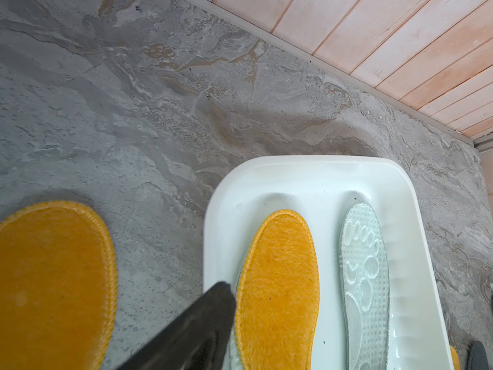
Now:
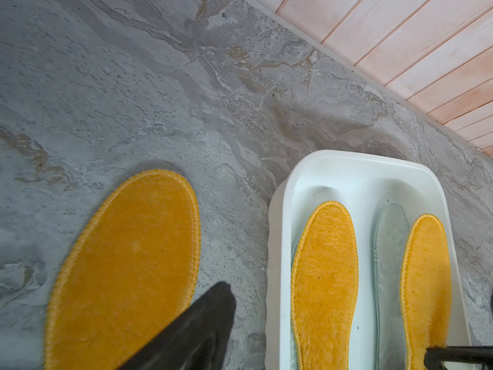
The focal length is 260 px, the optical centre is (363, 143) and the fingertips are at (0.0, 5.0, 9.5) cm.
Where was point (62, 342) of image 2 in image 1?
out of view
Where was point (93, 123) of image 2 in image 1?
out of view
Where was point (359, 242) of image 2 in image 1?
[320, 250]
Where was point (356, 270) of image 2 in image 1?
[316, 283]
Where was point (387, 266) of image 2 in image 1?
[355, 268]
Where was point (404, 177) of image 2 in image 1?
[369, 174]
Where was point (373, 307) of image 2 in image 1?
[340, 318]
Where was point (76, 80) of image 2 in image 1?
out of view
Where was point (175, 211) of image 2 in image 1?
[77, 248]
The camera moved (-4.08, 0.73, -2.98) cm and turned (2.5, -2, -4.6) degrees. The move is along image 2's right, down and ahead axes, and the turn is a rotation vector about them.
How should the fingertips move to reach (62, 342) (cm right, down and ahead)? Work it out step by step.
In image 1: out of view, so can't triangulate
Estimated depth ≈ 15.9 cm
Right of the camera ≈ -18.6 cm
Down from the camera ≈ 11.5 cm
Offset = (right, down, depth) - fingertips = (-18.6, 11.5, 15.9) - (0.0, 5.0, 9.5) = (-18.6, 6.5, 6.4) cm
Would closing now pinch that exact spot? no
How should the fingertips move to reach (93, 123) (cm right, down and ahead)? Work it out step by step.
In image 1: out of view, so can't triangulate
Estimated depth ≈ 19.8 cm
Right of the camera = (x - centre x) × depth / focal length = (93 - 363) × 19.8 / 260 = -20.6 cm
Down from the camera = (y - centre y) × depth / focal length = (123 - 143) × 19.8 / 260 = -1.5 cm
Offset = (right, down, depth) - fingertips = (-20.6, -1.5, 19.8) - (0.0, 5.0, 9.5) = (-20.6, -6.5, 10.3) cm
Would closing now pinch that exact spot? no
